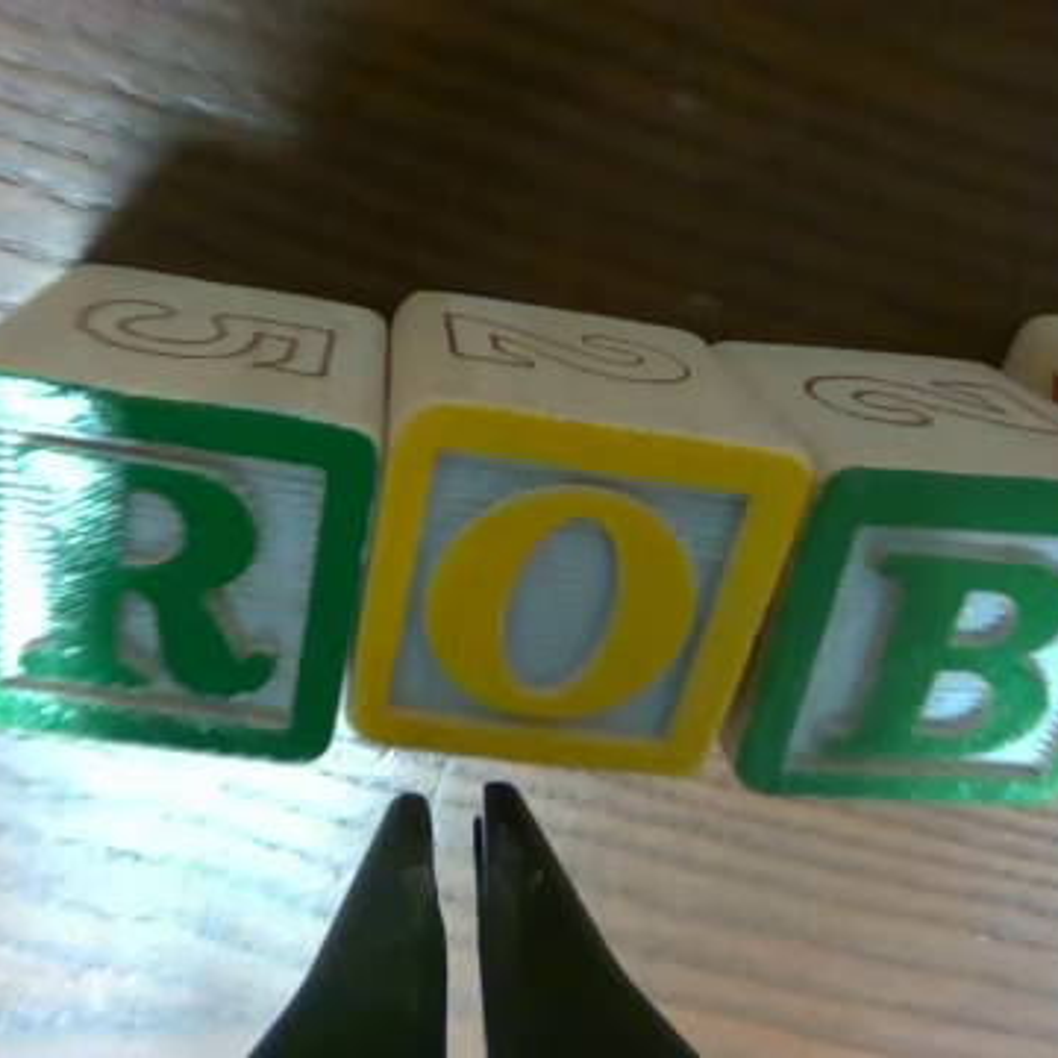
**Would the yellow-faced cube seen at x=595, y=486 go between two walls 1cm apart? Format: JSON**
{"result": false}

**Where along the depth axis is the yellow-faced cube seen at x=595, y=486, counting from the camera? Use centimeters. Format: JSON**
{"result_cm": 6.6}

